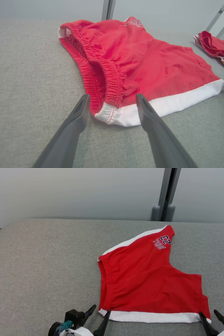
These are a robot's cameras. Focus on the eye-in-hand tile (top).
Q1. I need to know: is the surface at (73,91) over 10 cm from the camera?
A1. yep

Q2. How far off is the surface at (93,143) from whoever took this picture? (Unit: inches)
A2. 4.7 in

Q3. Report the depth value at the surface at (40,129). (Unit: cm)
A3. 11.7 cm

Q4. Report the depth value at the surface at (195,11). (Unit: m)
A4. 0.863 m

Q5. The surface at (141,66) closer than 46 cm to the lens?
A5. yep

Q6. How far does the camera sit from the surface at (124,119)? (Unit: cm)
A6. 12.9 cm

